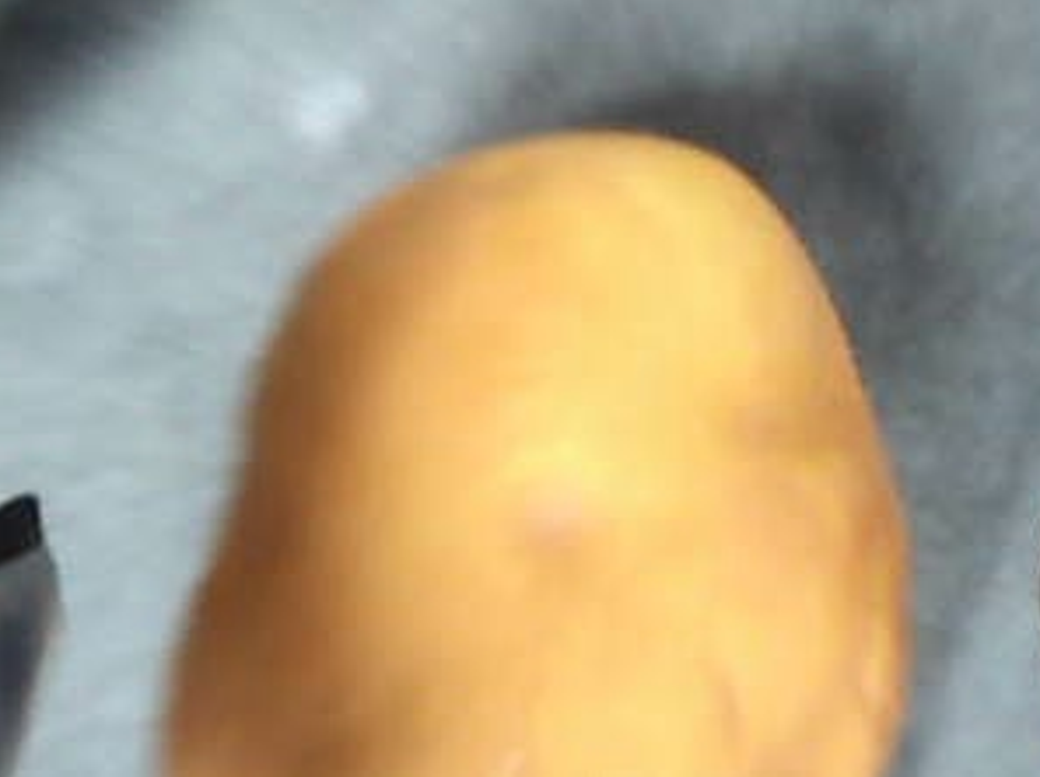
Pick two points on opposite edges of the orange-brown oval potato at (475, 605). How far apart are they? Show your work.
Real span ≈ 6.0 cm
Edge pixels: (197, 605), (905, 605)
Span in the image = 905 - 197 = 708 px
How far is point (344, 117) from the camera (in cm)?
18.0
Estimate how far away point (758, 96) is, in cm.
17.5
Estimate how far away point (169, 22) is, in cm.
18.3
